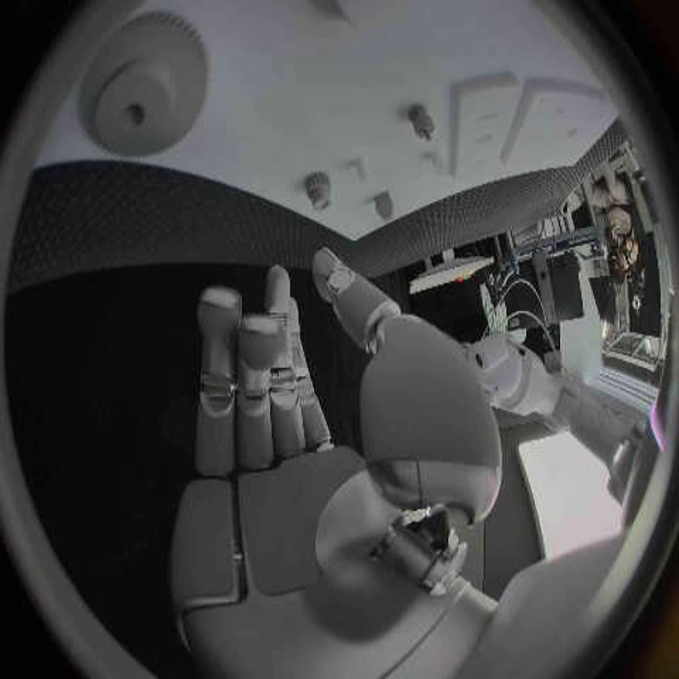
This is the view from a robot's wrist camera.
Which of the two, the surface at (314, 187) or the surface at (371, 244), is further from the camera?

surface at (371, 244)

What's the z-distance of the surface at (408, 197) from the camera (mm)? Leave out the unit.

202

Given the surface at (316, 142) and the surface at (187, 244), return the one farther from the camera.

surface at (187, 244)

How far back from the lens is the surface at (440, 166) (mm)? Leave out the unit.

134

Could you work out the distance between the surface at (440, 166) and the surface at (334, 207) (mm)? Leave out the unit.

116

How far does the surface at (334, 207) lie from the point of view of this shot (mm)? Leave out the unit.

192

